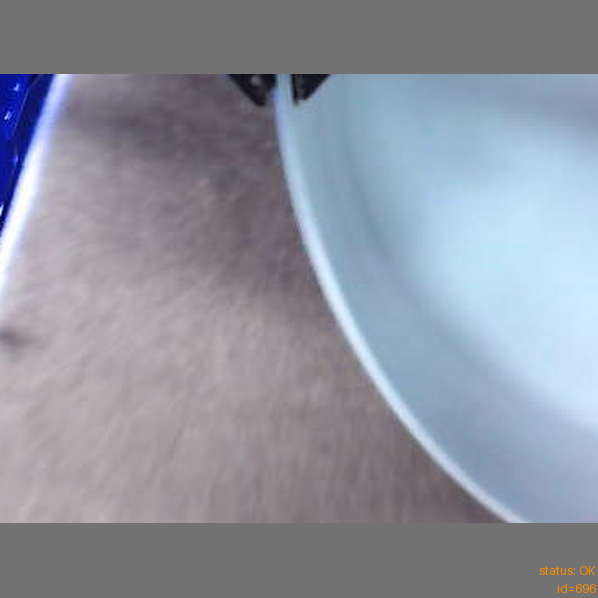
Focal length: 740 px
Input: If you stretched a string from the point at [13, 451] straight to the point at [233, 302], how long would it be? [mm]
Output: ~52 mm
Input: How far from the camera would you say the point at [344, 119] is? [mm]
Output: It's about 151 mm away.
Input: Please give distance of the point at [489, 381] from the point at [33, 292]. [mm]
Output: Approximately 97 mm.
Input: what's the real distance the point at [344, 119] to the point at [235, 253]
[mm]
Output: The distance is about 36 mm.
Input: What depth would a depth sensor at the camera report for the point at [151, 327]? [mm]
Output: About 153 mm.
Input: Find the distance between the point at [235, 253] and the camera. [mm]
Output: The depth is 157 mm.
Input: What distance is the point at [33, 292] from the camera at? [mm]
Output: That's 146 mm.
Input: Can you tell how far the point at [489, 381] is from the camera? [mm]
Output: 164 mm from the camera.
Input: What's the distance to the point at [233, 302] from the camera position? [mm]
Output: Close to 157 mm.
